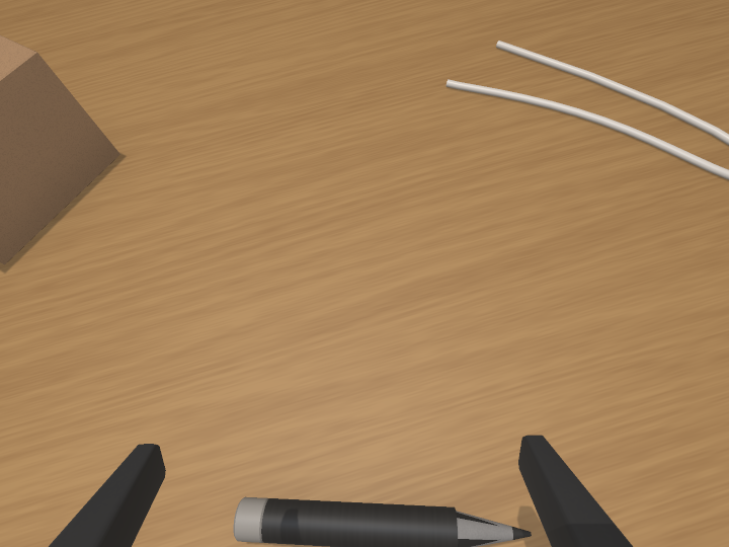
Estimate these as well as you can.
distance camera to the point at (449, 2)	401 millimeters.
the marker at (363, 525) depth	204 millimeters.
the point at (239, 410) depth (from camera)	250 millimeters.
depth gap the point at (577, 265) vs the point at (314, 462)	39 millimeters.
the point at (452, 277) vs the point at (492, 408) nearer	The point at (492, 408).
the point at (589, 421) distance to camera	234 millimeters.
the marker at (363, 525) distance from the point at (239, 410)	92 millimeters.
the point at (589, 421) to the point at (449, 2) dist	364 millimeters.
